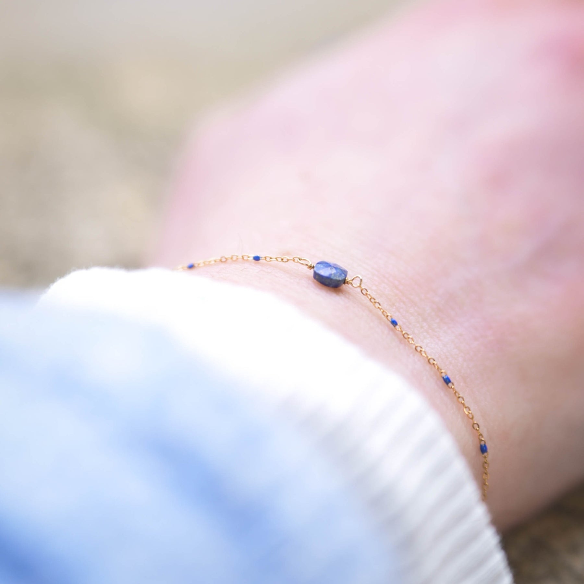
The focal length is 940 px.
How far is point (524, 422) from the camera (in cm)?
14.2
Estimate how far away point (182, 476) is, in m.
0.10
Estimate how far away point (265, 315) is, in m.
0.11
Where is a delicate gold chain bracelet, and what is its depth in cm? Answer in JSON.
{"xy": [338, 280], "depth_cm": 13.2}
